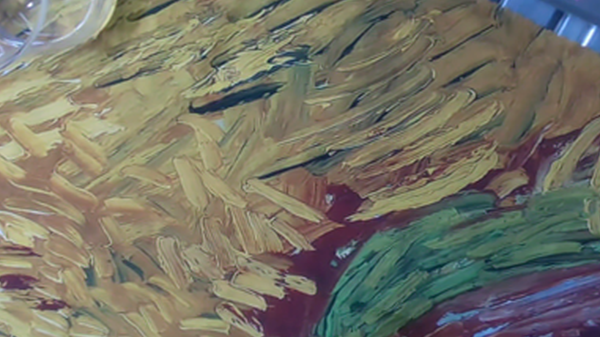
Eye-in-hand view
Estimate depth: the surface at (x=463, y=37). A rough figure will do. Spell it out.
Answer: Forty-five centimetres
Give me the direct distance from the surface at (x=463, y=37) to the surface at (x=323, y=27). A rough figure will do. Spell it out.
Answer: Nine centimetres
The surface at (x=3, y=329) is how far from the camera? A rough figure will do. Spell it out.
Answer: Fifty-two centimetres
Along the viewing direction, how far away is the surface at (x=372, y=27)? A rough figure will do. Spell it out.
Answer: Forty-five centimetres
